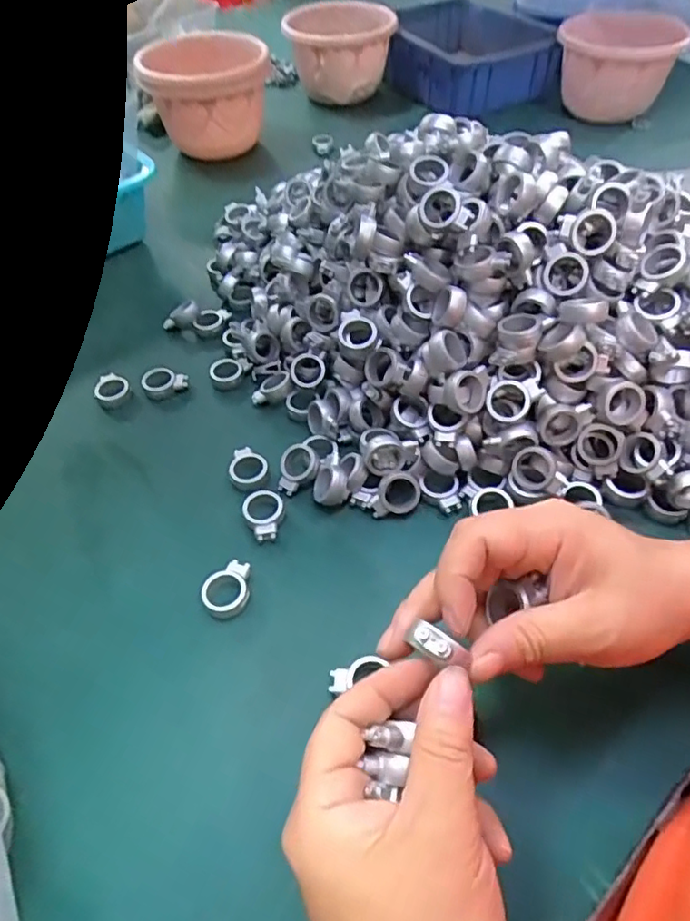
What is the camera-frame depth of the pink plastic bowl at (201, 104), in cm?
71.1
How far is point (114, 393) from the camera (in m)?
0.434
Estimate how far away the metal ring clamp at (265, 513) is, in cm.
36.3
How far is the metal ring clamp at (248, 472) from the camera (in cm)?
38.9
